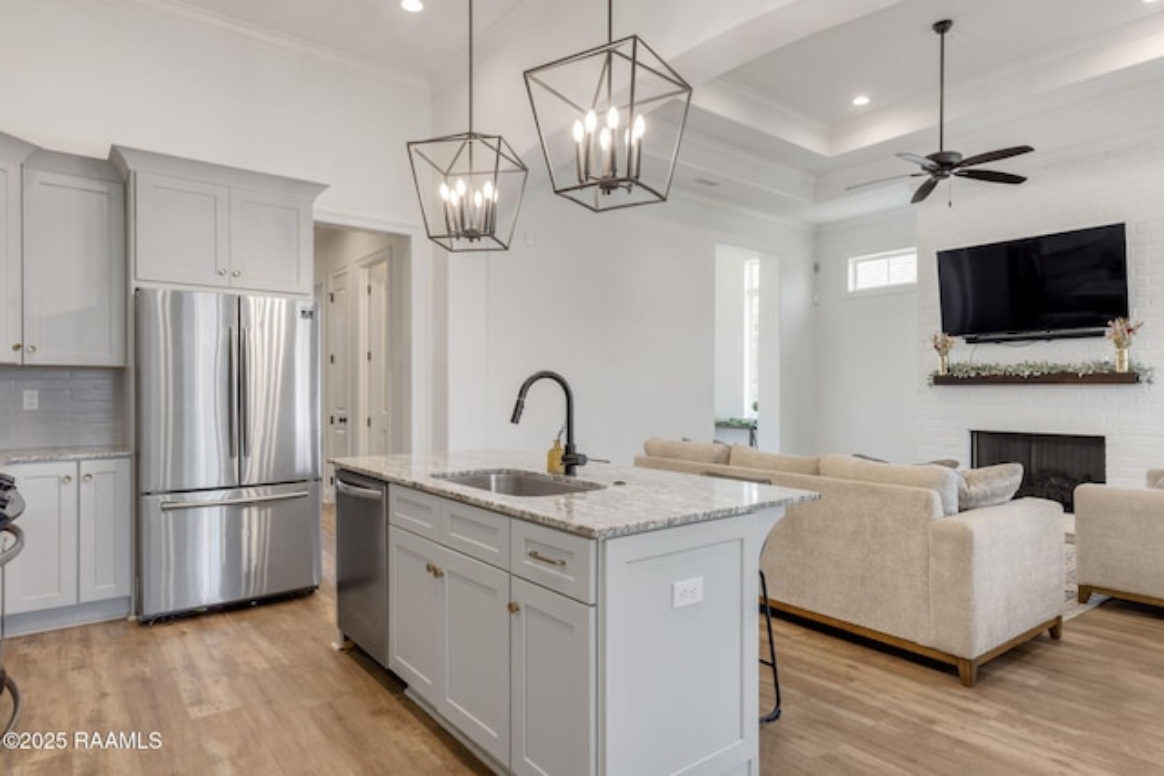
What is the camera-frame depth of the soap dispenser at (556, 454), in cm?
279.9
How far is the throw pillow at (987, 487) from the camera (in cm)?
323.3
